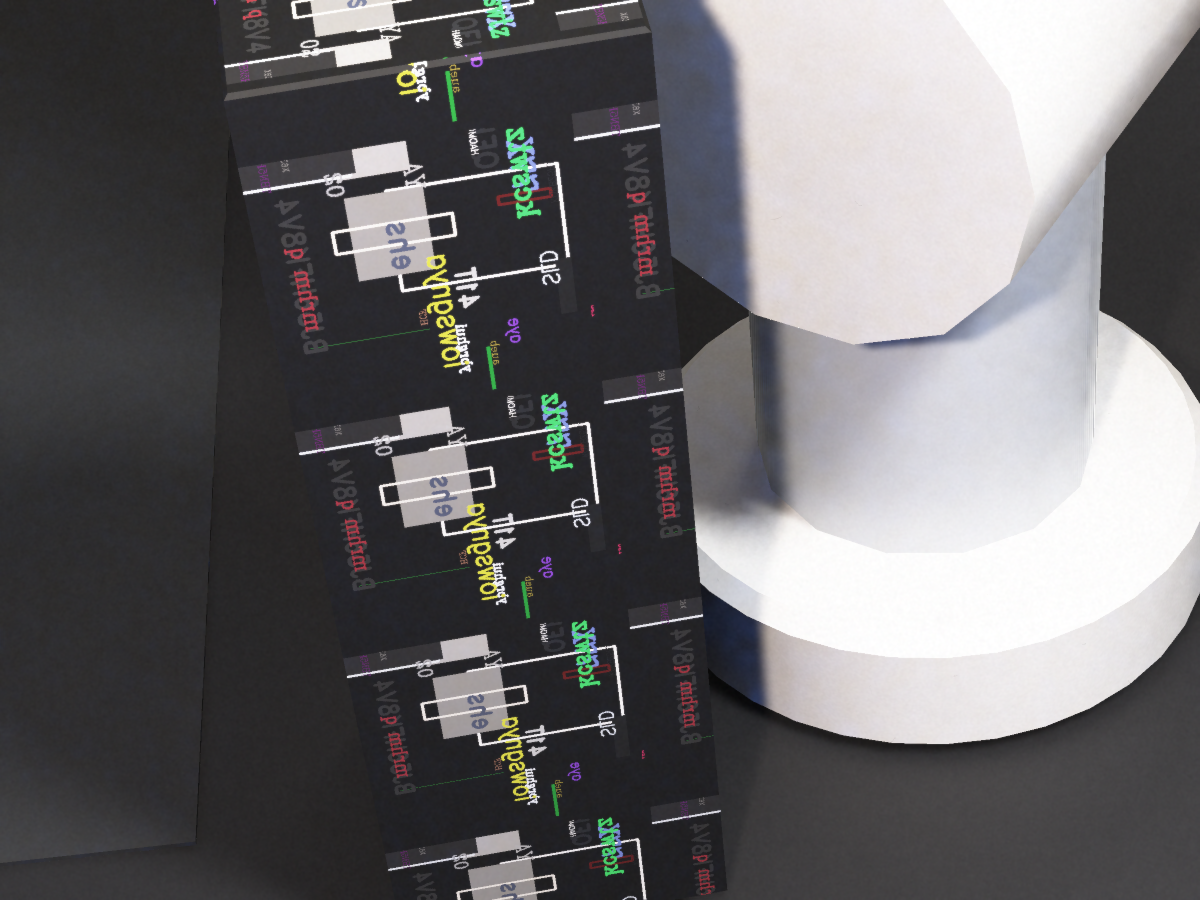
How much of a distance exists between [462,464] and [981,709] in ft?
0.51

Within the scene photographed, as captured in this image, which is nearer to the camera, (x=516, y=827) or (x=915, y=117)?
(x=915, y=117)

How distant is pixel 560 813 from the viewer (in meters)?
0.56

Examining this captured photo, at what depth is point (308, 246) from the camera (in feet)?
1.51

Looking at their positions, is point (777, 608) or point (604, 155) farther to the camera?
point (777, 608)

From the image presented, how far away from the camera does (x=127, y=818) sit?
24.23 inches

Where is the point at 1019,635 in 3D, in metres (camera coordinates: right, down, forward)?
(0.088, 0.039, 0.590)

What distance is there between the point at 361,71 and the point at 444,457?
0.08 meters

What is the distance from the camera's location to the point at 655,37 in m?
0.53

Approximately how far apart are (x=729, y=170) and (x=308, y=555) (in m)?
0.18

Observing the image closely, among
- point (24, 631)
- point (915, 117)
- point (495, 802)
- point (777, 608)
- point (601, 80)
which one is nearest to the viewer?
point (601, 80)

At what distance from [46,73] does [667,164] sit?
342 mm

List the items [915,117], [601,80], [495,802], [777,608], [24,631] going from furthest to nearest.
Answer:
[24,631]
[777,608]
[495,802]
[915,117]
[601,80]

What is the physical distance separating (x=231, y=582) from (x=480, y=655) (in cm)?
15.4

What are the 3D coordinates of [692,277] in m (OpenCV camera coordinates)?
(0.024, -0.045, 0.738)

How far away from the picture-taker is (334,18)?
453mm

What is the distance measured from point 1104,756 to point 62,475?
26.6 centimetres

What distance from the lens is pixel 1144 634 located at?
60.9cm

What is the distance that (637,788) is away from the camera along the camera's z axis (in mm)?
562

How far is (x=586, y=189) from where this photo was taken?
0.46 meters

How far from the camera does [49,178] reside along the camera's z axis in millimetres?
793

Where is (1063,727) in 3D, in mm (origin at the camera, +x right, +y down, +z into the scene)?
(101, 60, 613)

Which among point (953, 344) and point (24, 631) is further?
point (24, 631)
